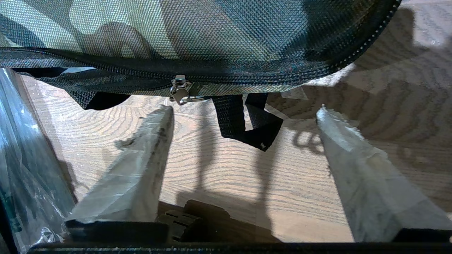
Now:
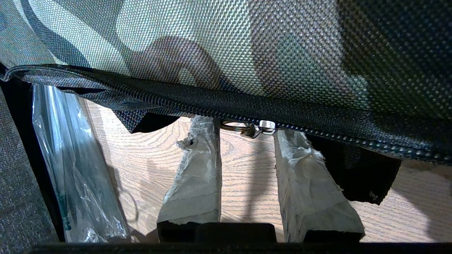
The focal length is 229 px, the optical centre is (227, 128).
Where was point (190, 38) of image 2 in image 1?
[127, 23]
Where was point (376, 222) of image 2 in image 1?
[295, 172]
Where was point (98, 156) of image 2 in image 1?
[48, 152]
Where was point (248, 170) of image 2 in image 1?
[196, 144]
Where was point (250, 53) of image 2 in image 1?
[164, 30]
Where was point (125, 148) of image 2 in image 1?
[78, 140]
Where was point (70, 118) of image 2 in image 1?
[11, 115]
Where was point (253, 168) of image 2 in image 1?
[200, 142]
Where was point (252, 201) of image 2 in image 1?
[202, 172]
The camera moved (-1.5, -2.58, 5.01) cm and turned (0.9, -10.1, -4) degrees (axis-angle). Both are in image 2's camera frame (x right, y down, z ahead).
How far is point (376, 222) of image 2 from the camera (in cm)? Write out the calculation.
Match in image 1: (295, 172)
Lens distortion: small
Without the rotation = (295, 172) rotated by (-0.9, 10.1, 4) degrees = (338, 185)
Shift in x = 338 − 376 = -38 px
Pixels from centre = 338 − 227 = 111 px
Depth = (focal length × move right − pixels from centre × move ahead) ÷ shift = (229 × (-1.5) − 111 × 5.01) ÷ (-38) = (-343.5 − 556.11) ÷ (-38) = -899.61 ÷ (-38) = 23.7 cm
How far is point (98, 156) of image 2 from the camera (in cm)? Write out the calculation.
Match in image 1: (48, 152)
Lens distortion: small
Without the rotation = (48, 152) rotated by (-0.9, 10.1, 4) degrees = (104, 143)
Shift in y = 143 − 156 = -13 px
Pixels from centre = 143 − 128 = 15 px
Depth = (focal length × move down − pixels from centre × move ahead) ÷ shift = (229 × (-2.58) − 15 × 5.01) ÷ (-13) = (-590.82 − 75.15) ÷ (-13) = -665.97 ÷ (-13) = 51.2 cm
